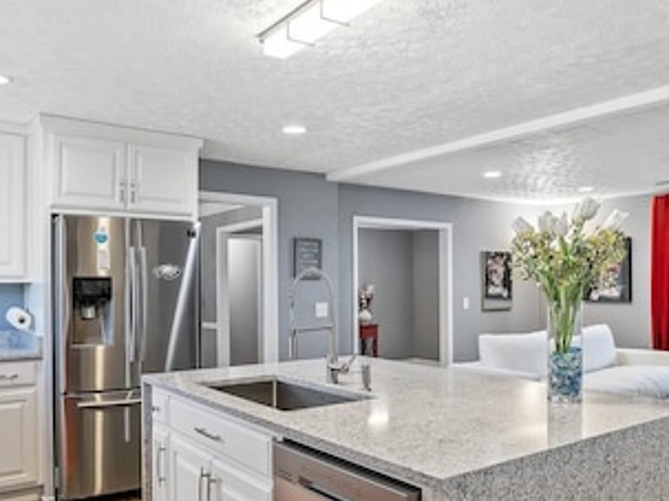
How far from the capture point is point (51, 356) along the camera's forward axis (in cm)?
375

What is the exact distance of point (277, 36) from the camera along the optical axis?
2.59 meters

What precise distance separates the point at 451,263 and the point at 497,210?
3.33 ft

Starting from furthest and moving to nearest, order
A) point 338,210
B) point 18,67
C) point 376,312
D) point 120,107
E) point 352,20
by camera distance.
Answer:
1. point 376,312
2. point 338,210
3. point 120,107
4. point 18,67
5. point 352,20

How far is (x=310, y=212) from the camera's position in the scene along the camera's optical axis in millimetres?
5567

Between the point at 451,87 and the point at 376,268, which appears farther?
the point at 376,268

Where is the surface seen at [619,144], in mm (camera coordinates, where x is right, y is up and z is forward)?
(2048, 747, 4651)

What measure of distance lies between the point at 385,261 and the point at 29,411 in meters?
5.48

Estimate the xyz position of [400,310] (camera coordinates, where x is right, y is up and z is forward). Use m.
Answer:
(0.90, -0.84, 8.61)

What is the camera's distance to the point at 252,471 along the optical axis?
1.98 m

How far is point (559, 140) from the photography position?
4.48m

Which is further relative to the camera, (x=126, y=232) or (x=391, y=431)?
(x=126, y=232)

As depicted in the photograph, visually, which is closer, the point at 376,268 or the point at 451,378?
the point at 451,378

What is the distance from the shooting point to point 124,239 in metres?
3.94

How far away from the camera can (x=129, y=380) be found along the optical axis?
3.89 meters

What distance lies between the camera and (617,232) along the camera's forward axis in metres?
2.08

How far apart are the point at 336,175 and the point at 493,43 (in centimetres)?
296

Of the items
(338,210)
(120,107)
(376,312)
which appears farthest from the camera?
(376,312)

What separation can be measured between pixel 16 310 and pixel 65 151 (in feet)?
3.60

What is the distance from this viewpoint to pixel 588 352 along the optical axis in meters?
5.80

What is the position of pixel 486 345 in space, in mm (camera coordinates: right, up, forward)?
(1297, -824, 5362)

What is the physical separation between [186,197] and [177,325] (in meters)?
0.88

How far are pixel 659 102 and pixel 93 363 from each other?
11.6ft
